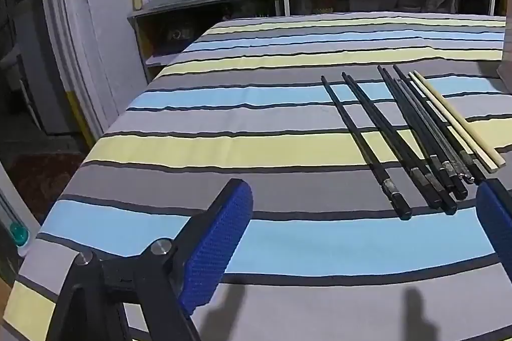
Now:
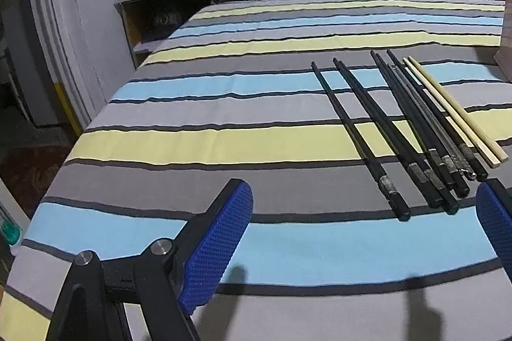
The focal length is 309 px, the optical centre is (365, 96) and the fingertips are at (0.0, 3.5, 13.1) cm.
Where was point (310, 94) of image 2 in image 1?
[319, 106]
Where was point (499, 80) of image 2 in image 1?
[500, 92]
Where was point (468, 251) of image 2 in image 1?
[466, 250]
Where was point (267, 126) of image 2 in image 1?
[279, 134]
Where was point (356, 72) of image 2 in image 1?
[364, 85]
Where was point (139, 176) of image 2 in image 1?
[157, 178]
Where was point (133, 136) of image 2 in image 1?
[151, 141]
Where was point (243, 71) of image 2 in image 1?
[256, 84]
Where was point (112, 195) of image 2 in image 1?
[130, 194]
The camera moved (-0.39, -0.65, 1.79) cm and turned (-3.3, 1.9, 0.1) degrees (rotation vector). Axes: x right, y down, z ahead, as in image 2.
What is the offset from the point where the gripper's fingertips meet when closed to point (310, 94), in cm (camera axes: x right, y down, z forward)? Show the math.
Match in image 1: (319, 106)
Lens distortion: small
Without the rotation = (319, 106) rotated by (3.3, -1.9, -0.1) degrees = (308, 88)
Disparity in y = 88 - 94 = -6 px, too small to triangulate
Depth by eye ≈ 30.7 cm
Right of the camera = (x - centre x) · depth / focal length = (310 - 365) · 30.7 / 309 = -5.5 cm
Down from the camera = (y - centre y) · depth / focal length = (94 - 96) · 30.7 / 309 = -0.2 cm
Offset = (right, down, depth) - fingertips = (-5.5, -0.2, 30.7) - (0.0, 3.5, 13.1) = (-5.5, -3.7, 17.6) cm
Would the fingertips close on that exact spot? no
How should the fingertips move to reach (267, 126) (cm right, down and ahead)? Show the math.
Match in image 1: (279, 134)
Lens distortion: too large to triangulate
Depth by eye ≈ 26.0 cm
Right of the camera ≈ -8.6 cm
Down from the camera ≈ 2.6 cm
Offset = (right, down, depth) - fingertips = (-8.6, 2.6, 26.0) - (0.0, 3.5, 13.1) = (-8.6, -0.9, 12.9) cm
Would the fingertips close on that exact spot? no
